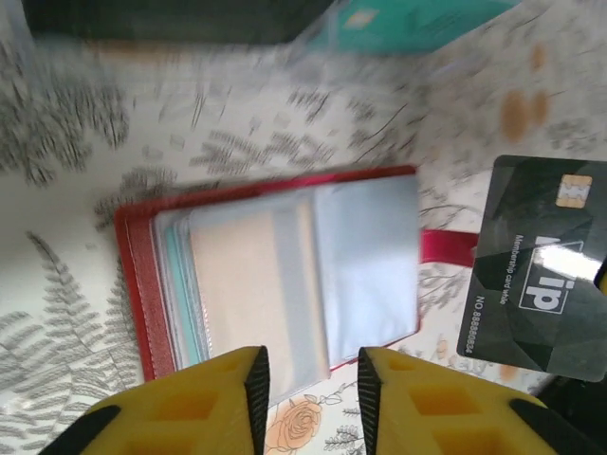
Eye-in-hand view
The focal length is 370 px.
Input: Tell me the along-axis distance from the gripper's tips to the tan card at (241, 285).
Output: 6 cm in the pointing direction.
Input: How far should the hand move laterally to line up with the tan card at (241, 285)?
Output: It comes to 3 cm left.
